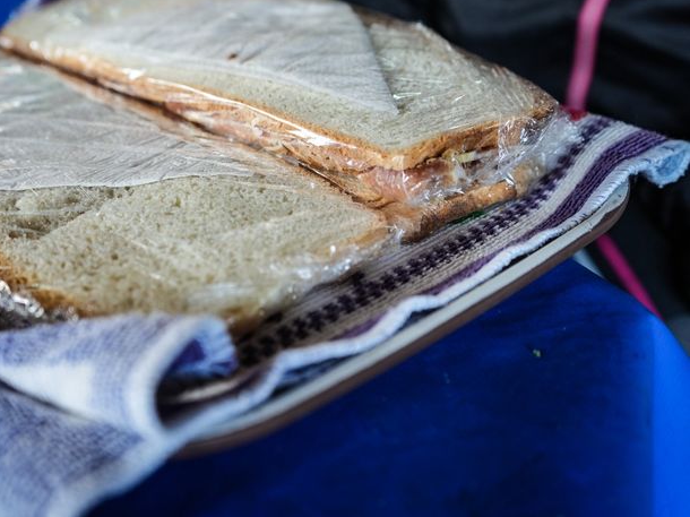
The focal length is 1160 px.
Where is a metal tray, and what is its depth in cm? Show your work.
Position in the image: (405, 337)
Opposite edges: (178, 456), (626, 205)
Apparent span = √((626 - 178)² + (456 - 205)²) = 514 px
True span ≈ 17.0 cm
Distance = focal length × true span / apparent span = 1160 × 17.0 / 514 = 38.4 cm
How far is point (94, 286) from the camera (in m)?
0.40
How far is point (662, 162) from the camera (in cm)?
48.4
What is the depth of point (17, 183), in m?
0.47
